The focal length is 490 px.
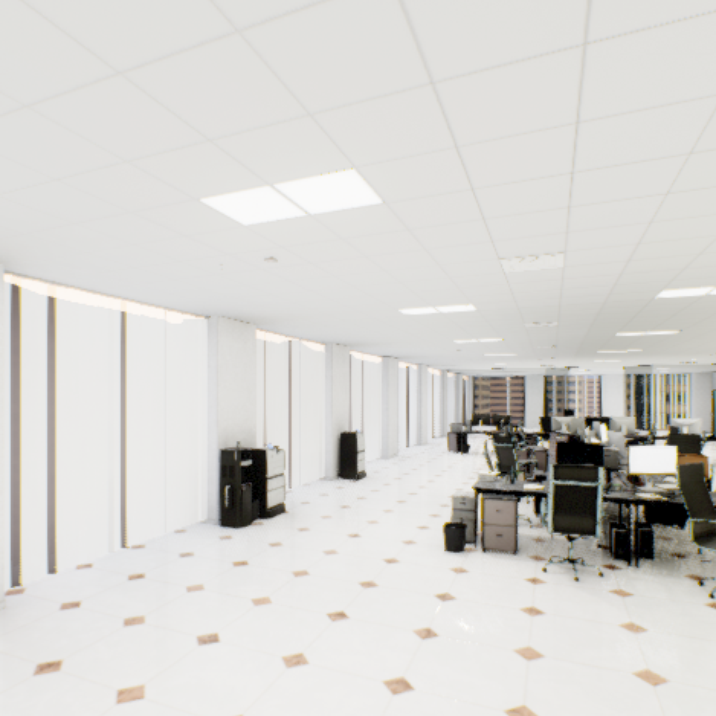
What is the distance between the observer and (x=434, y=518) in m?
7.28

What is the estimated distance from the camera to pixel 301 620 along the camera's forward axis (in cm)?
386

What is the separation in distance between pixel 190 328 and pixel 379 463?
7.53 metres

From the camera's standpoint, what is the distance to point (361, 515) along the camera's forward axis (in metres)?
7.42

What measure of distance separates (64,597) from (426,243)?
4450mm

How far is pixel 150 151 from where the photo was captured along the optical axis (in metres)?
2.34

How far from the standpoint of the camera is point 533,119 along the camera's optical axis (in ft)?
7.02

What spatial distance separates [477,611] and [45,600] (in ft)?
12.7

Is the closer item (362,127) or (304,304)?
(362,127)

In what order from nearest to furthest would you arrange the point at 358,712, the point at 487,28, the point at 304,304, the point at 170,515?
1. the point at 487,28
2. the point at 358,712
3. the point at 304,304
4. the point at 170,515

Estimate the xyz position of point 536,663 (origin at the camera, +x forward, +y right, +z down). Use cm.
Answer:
(329, 124, 213)

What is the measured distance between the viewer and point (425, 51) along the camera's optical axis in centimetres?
172

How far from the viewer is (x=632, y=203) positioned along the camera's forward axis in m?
3.06

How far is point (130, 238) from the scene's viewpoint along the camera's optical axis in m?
3.58

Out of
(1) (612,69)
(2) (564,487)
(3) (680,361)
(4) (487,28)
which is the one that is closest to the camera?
(4) (487,28)

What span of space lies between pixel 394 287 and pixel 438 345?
6.31 m

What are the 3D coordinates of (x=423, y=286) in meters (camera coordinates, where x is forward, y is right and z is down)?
(5.22, 0.68, -0.73)

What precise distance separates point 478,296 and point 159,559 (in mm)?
4733

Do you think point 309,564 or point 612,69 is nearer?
point 612,69

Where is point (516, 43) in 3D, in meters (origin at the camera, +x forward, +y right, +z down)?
(1.69, 0.51, -1.01)

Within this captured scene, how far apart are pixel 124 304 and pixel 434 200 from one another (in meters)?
4.62

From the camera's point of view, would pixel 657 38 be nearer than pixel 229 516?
Yes

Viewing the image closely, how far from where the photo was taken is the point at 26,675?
300cm
